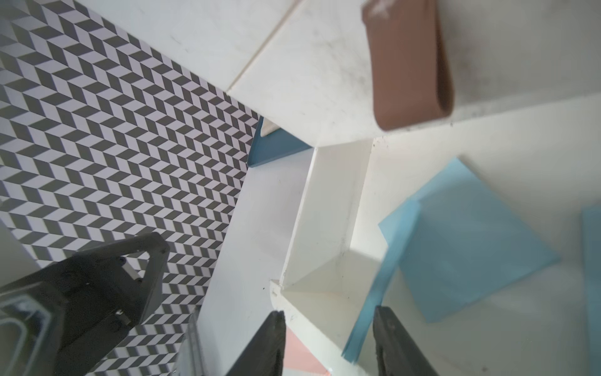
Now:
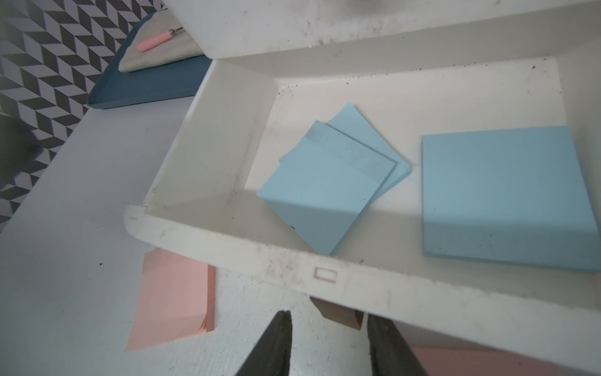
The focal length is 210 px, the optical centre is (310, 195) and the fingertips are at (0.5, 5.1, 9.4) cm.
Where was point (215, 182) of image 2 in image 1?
[329, 252]
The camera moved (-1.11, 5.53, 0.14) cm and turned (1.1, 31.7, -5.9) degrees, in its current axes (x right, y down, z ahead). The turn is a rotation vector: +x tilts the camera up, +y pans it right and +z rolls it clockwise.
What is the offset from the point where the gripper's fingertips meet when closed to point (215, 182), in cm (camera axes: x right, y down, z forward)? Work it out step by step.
Same point in image 1: (329, 252)
Lens distortion: small
With the camera's turn undone = (329, 252) rotated by (-1.1, -31.7, 5.9) degrees = (198, 259)
Shift in y = 259 - 182 = 77 px
Pixels from centre = 259 - 195 = 64 px
Depth = (focal length · move down - pixels from centre · move ahead) / shift = (210 · 5.53 - 64 · 0.14) / 77 = (1161.3 - 8.96) / 77 = 1152.34 / 77 = 15.0 cm
Right of the camera = (x - centre x) · depth / focal length = (215 - 310) · 15.0 / 210 = -6.8 cm
Down from the camera = (y - centre y) · depth / focal length = (182 - 195) · 15.0 / 210 = -0.9 cm
From the fingertips = (right, down, depth) - fingertips = (-6.8, -0.9, 15.0) - (0.5, 5.1, 9.4) = (-7.3, -6.0, 5.6) cm
Between the fingers? no
